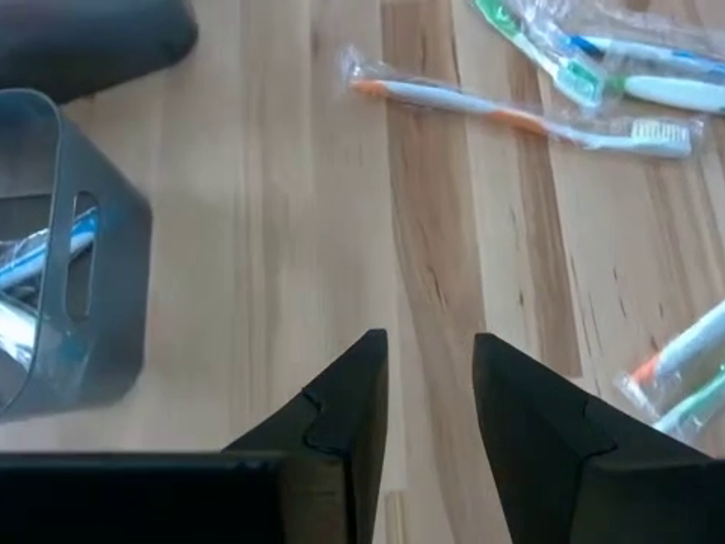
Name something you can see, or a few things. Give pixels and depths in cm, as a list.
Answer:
- blue-brush bin [12, 257]: 27.5 cm

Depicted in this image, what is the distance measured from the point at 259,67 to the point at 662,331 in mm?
272

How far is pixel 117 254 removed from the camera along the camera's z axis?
9.78 inches

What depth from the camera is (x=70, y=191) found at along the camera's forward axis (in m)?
0.211

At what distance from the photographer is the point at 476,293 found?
24.9 centimetres

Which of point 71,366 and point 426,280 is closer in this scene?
point 71,366

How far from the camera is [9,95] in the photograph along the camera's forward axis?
0.714 ft

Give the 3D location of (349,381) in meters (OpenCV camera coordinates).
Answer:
(-0.002, 0.018, 0.080)

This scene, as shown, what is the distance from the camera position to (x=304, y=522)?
3.8 cm

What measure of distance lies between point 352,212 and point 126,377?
0.471ft

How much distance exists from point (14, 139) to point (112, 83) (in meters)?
0.068

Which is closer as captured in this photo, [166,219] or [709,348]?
[709,348]

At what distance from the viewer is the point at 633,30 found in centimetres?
27.5

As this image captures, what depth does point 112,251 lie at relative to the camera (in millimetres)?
246

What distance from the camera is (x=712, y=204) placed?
0.244m

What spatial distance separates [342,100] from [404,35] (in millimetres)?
57

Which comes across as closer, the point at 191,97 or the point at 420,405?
the point at 420,405

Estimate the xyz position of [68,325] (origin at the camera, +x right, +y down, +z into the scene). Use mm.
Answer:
(-123, 23, 212)
